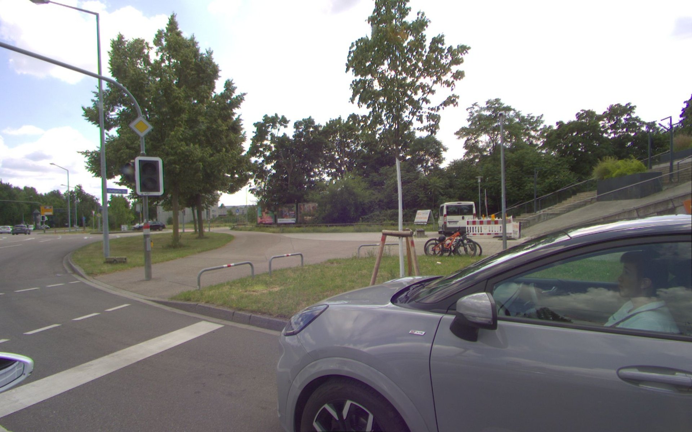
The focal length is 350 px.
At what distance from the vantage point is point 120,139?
17.5 m

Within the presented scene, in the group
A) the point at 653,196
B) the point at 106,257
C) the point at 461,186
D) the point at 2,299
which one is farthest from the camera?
the point at 461,186

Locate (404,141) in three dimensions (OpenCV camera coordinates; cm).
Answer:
(94, -125, 569)

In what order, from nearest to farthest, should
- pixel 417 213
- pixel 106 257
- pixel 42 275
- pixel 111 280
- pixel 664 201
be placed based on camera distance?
1. pixel 111 280
2. pixel 42 275
3. pixel 106 257
4. pixel 664 201
5. pixel 417 213

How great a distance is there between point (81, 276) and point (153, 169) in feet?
13.8

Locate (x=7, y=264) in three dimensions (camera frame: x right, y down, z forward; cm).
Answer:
(-1243, 146, 1297)

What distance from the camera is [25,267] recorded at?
12.2 meters

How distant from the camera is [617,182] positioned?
1908 centimetres

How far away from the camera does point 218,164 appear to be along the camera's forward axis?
17983mm

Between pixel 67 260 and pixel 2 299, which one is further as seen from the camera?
pixel 67 260

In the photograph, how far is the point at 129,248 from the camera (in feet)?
63.3

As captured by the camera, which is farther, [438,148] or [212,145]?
[438,148]

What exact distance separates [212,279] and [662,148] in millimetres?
52614

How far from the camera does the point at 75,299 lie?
7.25 metres

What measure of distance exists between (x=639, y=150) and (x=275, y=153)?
45945 millimetres

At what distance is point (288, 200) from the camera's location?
50736 mm

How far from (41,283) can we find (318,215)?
34519mm

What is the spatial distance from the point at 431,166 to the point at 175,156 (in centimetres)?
3798

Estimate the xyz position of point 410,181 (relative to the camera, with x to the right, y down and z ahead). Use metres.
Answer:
(8.17, -4.99, 44.98)

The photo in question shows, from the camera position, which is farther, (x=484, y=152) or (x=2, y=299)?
(x=484, y=152)

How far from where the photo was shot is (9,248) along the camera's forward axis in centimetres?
1942

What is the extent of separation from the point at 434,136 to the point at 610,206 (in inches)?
684

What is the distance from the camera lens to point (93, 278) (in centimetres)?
995
